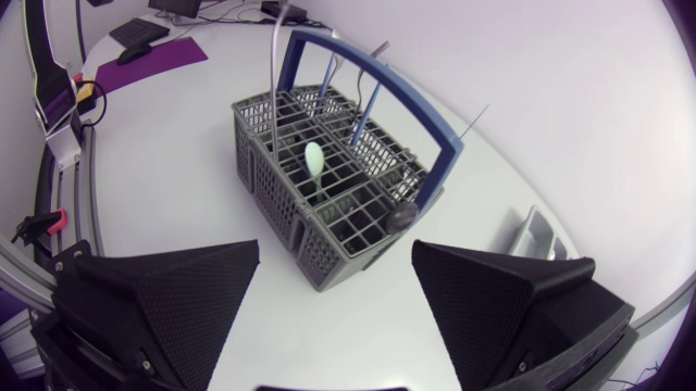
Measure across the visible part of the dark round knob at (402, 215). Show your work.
Real size ≈ 3.2 cm
Edges: (387, 231), (415, 203)
Apparent size = sqrt((415 - 387)^2 + (231 - 203)^2) = 40 px
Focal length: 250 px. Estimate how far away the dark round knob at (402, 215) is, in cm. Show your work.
Depth = focal length * real size / apparent size = 250 * 3.2 / 40 = 20.0 cm
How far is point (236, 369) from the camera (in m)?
0.185
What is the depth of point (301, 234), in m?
0.245
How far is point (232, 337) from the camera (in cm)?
20.7
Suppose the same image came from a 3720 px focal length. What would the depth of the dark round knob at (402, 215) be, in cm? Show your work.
Depth = focal length * real size / apparent size = 3720 * 3.2 / 40 = 297.6 cm
